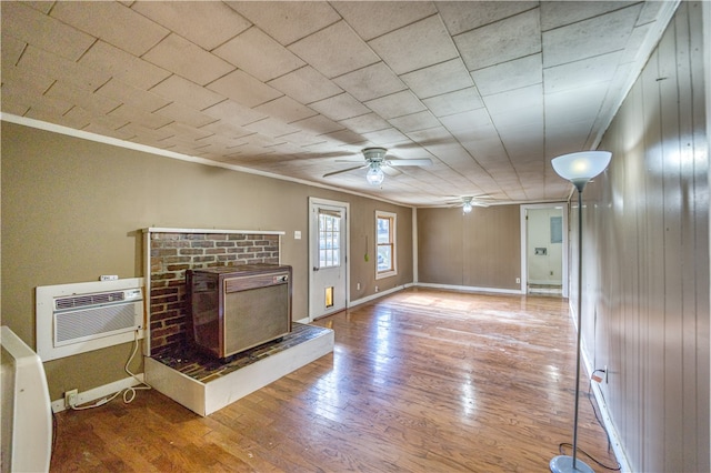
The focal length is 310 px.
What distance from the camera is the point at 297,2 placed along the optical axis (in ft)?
3.71

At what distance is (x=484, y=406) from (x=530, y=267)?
286 inches

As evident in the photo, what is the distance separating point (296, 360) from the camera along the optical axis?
3.24 m

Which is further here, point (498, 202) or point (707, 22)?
point (498, 202)

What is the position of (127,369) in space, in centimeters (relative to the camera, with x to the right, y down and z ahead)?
(-208, 121, 282)

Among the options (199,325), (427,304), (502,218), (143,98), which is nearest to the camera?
(143,98)

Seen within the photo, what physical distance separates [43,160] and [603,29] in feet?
11.7

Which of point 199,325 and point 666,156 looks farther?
point 199,325

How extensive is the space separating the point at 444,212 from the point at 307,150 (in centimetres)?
587

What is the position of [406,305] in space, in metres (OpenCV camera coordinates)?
(1.01, 1.39, 6.17)

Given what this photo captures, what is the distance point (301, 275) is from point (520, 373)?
3.08 meters

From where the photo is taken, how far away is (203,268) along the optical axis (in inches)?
132

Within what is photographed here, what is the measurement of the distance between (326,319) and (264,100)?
3897 mm

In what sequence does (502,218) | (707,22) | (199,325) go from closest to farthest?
1. (707,22)
2. (199,325)
3. (502,218)

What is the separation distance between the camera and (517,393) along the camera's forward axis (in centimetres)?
273

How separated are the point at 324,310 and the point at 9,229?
12.7 ft

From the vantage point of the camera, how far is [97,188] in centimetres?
262

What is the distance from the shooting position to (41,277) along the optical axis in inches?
91.9

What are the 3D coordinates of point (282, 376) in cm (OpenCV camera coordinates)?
(-72, 139, 306)

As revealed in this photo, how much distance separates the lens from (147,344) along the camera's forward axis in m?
2.91

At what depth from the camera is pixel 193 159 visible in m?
3.33

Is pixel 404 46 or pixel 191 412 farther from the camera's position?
pixel 191 412

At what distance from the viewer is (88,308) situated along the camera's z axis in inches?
101
